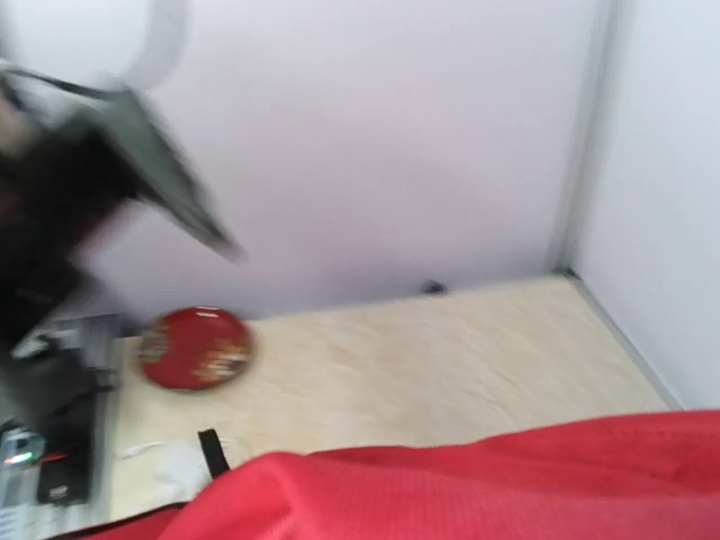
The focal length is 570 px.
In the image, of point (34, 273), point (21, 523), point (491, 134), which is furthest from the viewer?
point (491, 134)

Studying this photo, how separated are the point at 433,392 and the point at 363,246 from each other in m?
0.251

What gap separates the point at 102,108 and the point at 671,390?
779mm

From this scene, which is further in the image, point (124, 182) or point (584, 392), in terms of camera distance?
point (584, 392)

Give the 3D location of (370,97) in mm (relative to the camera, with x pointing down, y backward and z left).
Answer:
(-222, -718, -21)

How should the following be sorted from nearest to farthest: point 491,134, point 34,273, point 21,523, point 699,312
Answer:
point 34,273 → point 21,523 → point 699,312 → point 491,134

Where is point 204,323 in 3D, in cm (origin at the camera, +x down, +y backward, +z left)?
(7.5, -79.4, 21.2)

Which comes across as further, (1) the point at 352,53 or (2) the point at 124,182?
(1) the point at 352,53

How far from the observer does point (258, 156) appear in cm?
72.9

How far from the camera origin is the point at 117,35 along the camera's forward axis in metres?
0.593

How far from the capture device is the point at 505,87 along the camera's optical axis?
2.482 feet

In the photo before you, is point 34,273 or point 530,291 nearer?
point 34,273

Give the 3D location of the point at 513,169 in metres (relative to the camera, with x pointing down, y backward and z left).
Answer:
(-0.152, -0.841, -0.239)

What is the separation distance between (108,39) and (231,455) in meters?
0.493

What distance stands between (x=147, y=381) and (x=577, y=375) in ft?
1.875

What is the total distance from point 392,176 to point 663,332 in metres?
0.439

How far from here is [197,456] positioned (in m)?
0.588

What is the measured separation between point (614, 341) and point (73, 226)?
761 mm

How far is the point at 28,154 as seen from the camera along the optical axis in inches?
8.55

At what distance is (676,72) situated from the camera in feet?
2.098

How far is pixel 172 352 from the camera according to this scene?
754 millimetres

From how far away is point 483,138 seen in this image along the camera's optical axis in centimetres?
79.6

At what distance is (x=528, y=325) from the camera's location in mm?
821
